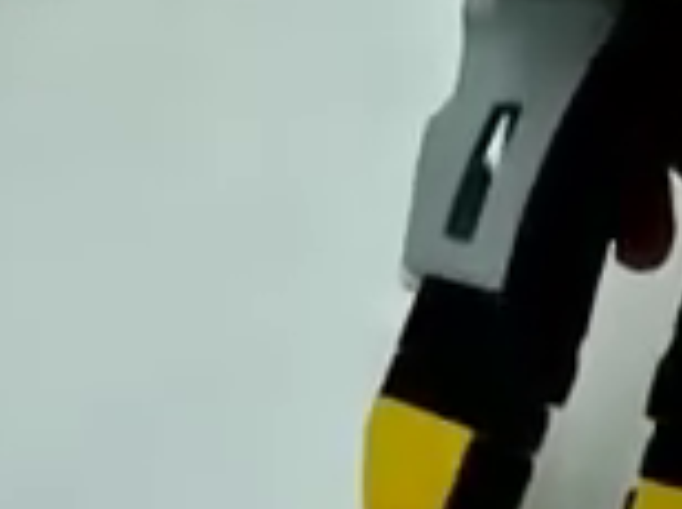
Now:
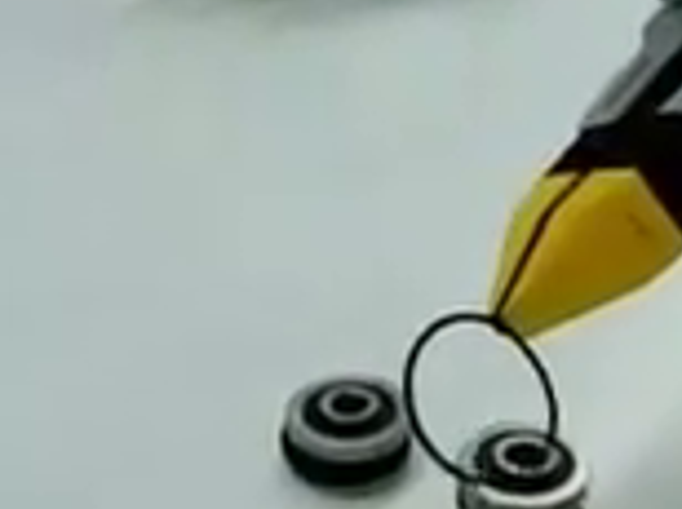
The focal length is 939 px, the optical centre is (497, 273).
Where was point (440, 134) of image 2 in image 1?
[127, 101]
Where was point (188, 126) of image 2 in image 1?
out of view
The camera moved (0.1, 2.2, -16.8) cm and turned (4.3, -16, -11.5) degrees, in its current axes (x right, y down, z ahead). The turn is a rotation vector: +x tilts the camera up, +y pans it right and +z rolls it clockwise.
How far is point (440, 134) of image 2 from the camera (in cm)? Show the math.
Same point in image 1: (127, 101)
Lens distortion: too large to triangulate
Estimated depth ≈ 57.5 cm
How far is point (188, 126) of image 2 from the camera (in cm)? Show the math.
Same point in image 1: out of view, so can't triangulate
Estimated depth ≈ 58.4 cm
